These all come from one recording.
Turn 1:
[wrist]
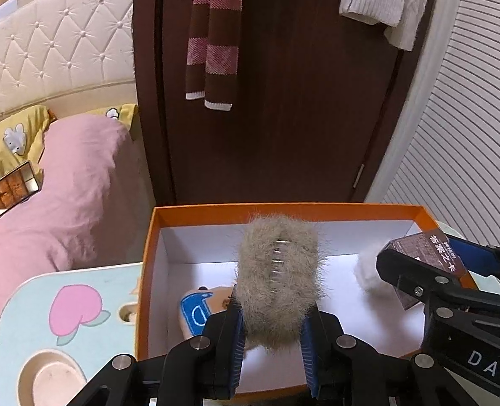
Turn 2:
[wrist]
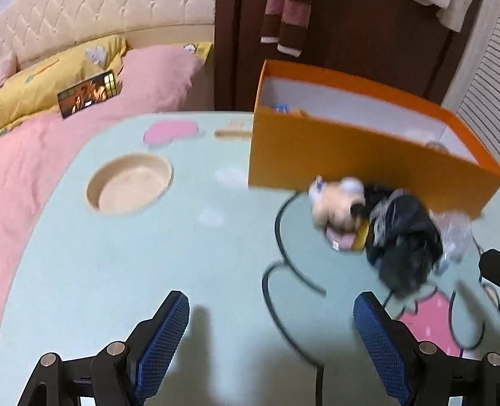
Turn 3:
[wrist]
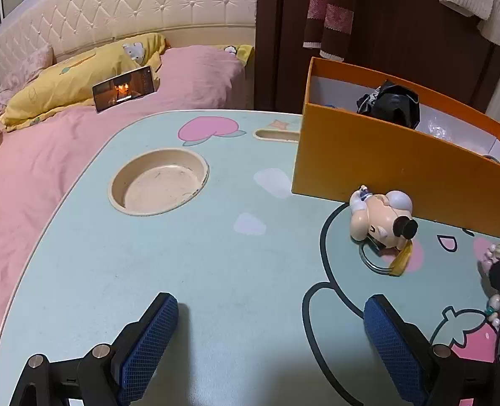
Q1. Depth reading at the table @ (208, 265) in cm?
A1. 13.3cm.

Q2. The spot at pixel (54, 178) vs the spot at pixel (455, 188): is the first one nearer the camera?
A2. No.

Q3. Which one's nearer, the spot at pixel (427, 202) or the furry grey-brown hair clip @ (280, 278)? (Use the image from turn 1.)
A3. The furry grey-brown hair clip @ (280, 278).

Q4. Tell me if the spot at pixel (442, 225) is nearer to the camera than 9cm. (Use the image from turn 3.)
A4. No.

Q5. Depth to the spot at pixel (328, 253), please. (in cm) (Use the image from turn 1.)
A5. 23.1cm.

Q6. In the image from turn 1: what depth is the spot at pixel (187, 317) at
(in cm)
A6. 15.2cm.

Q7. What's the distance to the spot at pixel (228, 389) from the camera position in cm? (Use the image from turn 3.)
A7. 8.8cm.

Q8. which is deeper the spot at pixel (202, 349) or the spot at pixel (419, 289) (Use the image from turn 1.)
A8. The spot at pixel (419, 289).

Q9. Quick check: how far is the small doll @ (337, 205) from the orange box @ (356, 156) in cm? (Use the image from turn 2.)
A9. 3.9cm.

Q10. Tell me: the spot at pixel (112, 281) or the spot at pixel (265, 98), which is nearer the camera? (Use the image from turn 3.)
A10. The spot at pixel (112, 281).

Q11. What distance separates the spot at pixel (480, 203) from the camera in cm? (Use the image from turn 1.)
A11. 44.8cm.

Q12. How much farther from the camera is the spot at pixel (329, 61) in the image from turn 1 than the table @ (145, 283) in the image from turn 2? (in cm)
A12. 47.0cm.

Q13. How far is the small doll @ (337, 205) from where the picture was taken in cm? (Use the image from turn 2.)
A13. 15.6cm.

